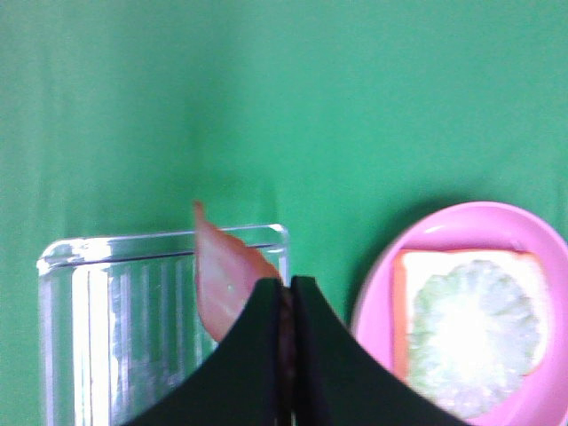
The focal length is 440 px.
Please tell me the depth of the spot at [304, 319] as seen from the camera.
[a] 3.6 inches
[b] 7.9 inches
a
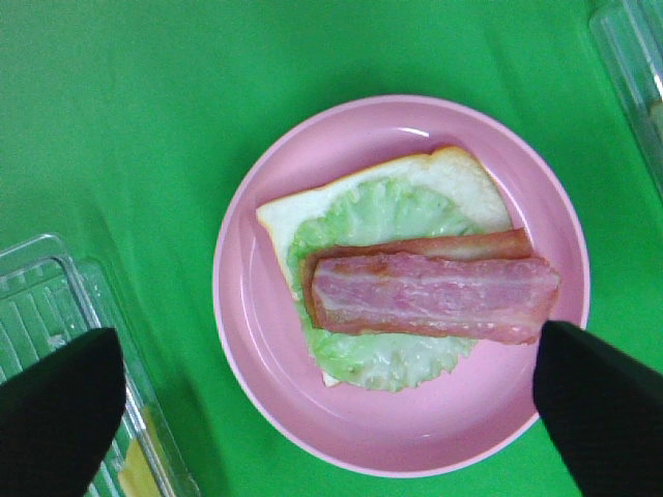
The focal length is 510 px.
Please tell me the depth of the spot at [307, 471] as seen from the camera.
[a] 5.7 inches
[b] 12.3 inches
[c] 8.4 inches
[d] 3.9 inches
b
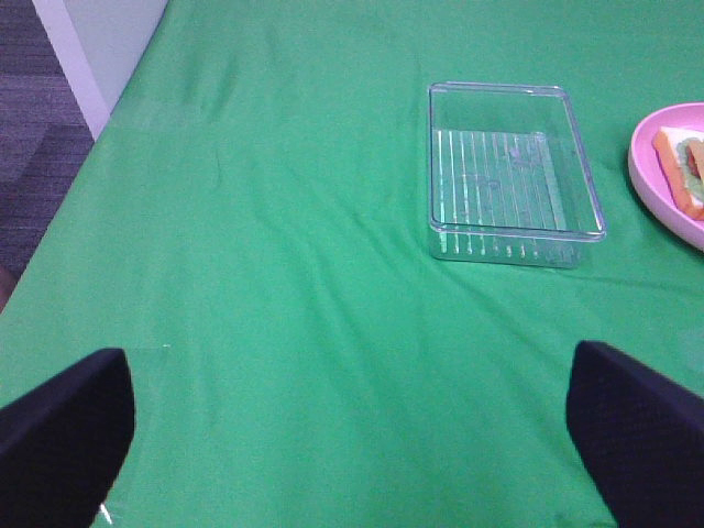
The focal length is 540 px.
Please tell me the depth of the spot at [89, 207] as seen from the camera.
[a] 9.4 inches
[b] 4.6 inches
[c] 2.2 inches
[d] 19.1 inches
d
